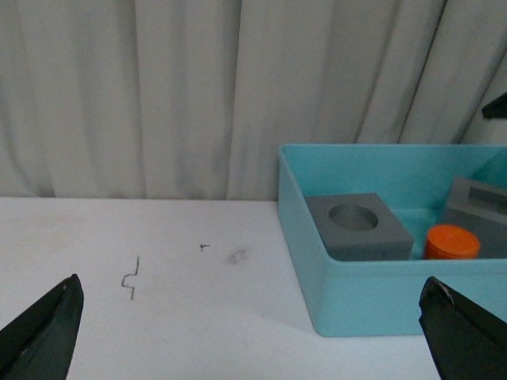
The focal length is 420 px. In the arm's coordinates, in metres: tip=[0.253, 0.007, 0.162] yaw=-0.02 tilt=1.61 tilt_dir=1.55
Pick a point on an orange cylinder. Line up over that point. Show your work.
Orange cylinder: at (449, 242)
Spot straight below the gripper: below the image
Gap right in the image ~ 0.249 m
Gap up in the image ~ 0.273 m
Image right, in the arm's axes = (cos(yaw), sin(yaw)) = (cos(-0.02), sin(-0.02)) = (1.000, -0.020)
Image up, in the arm's axes = (-sin(yaw), cos(yaw)) = (0.020, 1.000)
Move = gap right * image right + gap up * image up = 0.249 * (1.000, -0.020) + 0.273 * (0.020, 1.000) = (0.254, 0.268) m
Goal = tip + move = (0.253, 0.007) + (0.254, 0.268) = (0.507, 0.275) m
Distance to move = sqrt(0.254**2 + 0.268**2) = 0.369 m
Lined up before the move (within 0.02 m)? 0.369 >= 0.02, so no
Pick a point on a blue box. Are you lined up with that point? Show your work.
Blue box: at (354, 299)
Spot straight below the gripper: below the image
Gap right in the image ~ 0.130 m
Gap up in the image ~ 0.201 m
Image right, in the arm's axes = (cos(yaw), sin(yaw)) = (cos(-0.02), sin(-0.02)) = (1.000, -0.020)
Image up, in the arm's axes = (-sin(yaw), cos(yaw)) = (0.020, 1.000)
Move = gap right * image right + gap up * image up = 0.130 * (1.000, -0.020) + 0.201 * (0.020, 1.000) = (0.134, 0.198) m
Goal = tip + move = (0.253, 0.007) + (0.134, 0.198) = (0.387, 0.205) m
Distance to move = sqrt(0.134**2 + 0.198**2) = 0.239 m
Lined up (within 0.02 m)? 0.239 >= 0.02, so no
